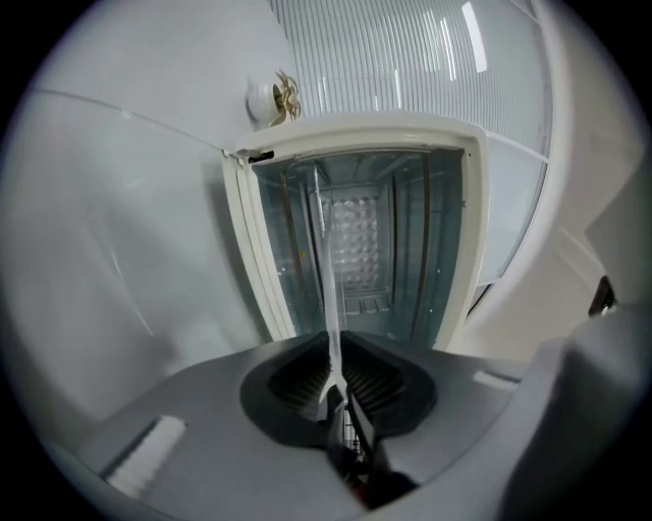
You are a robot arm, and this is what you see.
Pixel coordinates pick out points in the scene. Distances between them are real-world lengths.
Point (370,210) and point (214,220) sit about 32.1 centimeters from each other.
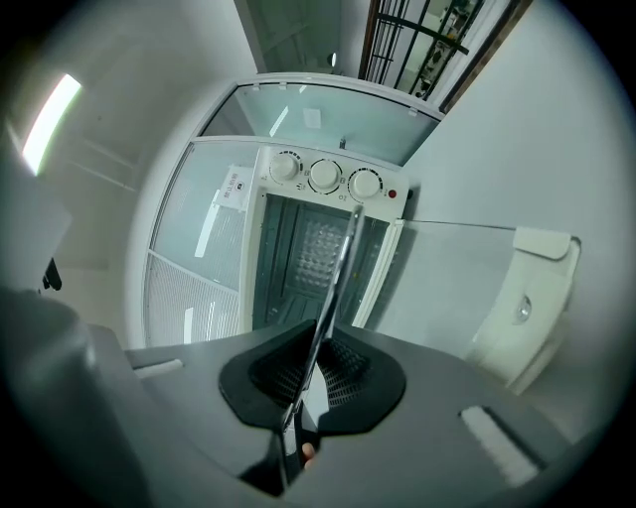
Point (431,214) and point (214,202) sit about 119.5 centimeters from each other.
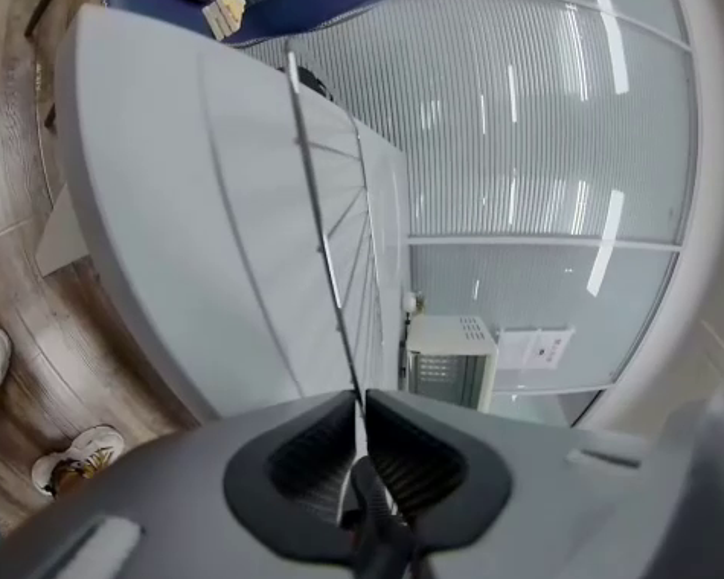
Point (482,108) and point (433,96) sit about 19.3 centimeters from each other.
